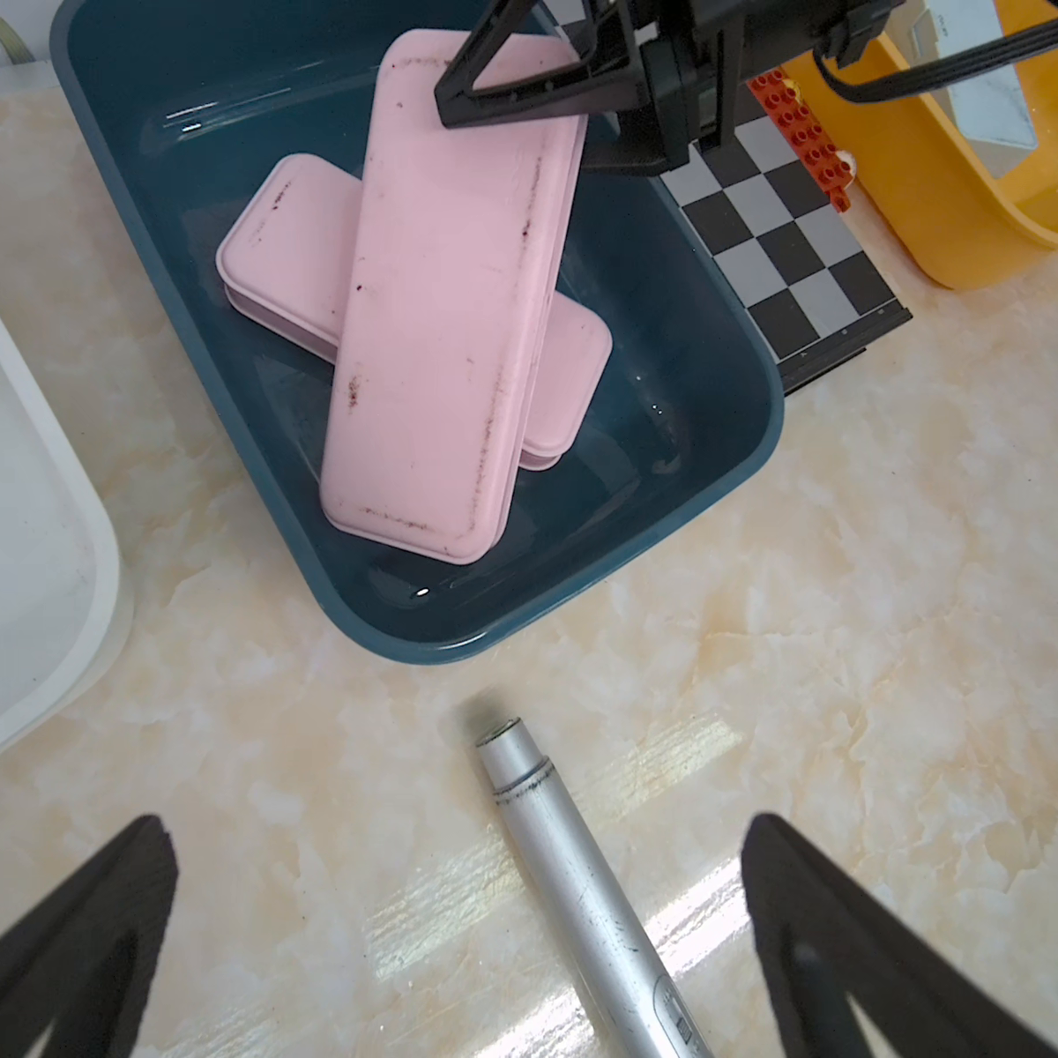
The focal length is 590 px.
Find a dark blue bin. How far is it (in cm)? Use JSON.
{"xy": [449, 647], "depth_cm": 22.6}
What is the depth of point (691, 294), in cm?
31.3
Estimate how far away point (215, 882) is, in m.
0.252
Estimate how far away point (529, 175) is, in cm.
22.3
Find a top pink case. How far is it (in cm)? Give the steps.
Location: (449, 303)
Edges: (350, 278), (547, 313)
Span in the image = sqrt((547 - 350)^2 + (313 - 278)^2) = 200 px
Real span ≈ 8.1 cm
Distance = focal length * real span / span in the image = 590 * 8.1 / 200 = 23.9 cm
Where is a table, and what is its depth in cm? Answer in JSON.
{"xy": [814, 594], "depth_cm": 34.6}
